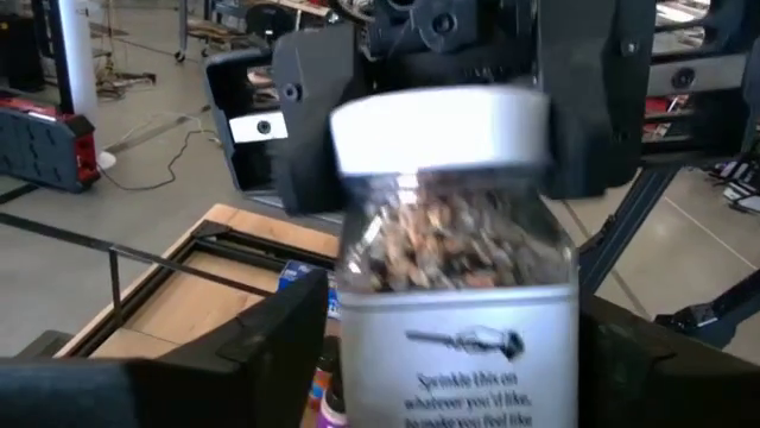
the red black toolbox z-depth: 206.4cm.
